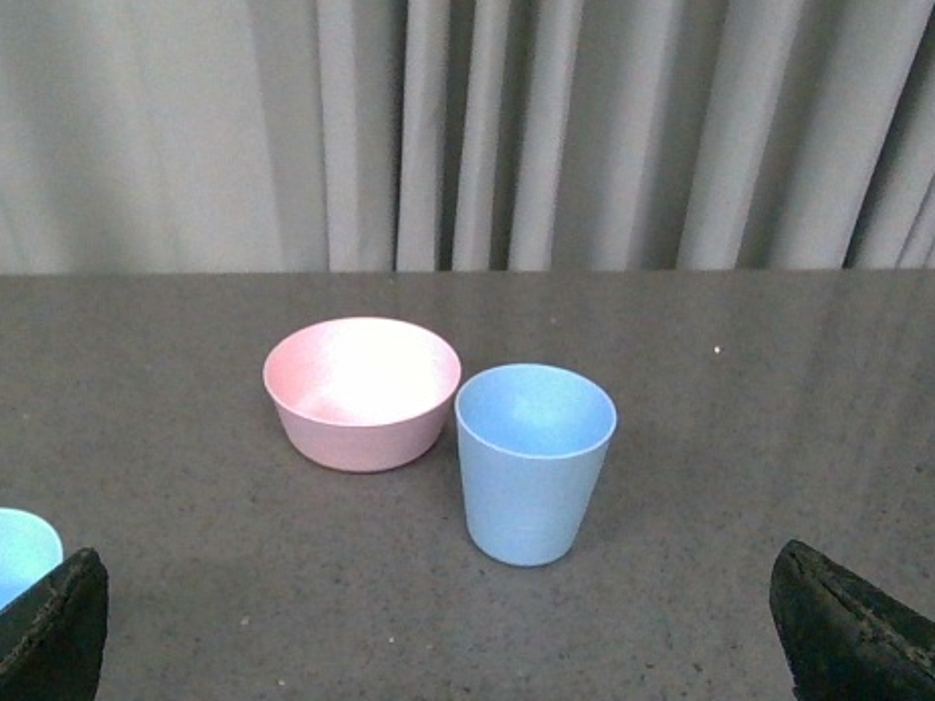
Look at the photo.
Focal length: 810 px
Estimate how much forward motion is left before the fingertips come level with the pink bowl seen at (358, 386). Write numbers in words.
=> thirty-nine centimetres
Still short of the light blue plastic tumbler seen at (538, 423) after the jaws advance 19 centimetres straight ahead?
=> yes
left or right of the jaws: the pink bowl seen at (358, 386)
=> left
